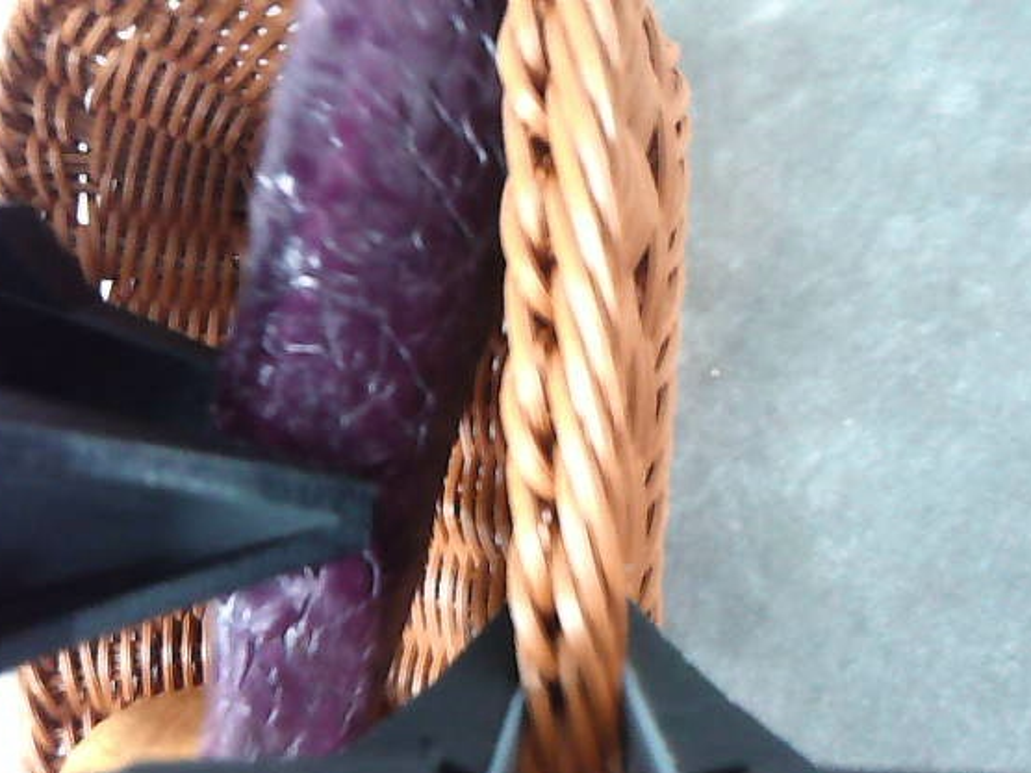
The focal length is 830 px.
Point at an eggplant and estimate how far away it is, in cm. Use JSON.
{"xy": [373, 269], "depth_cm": 11.9}
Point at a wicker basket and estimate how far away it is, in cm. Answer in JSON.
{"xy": [130, 102], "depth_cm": 19.5}
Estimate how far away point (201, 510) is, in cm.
11.4
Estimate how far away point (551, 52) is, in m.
0.091
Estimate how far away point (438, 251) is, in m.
0.123
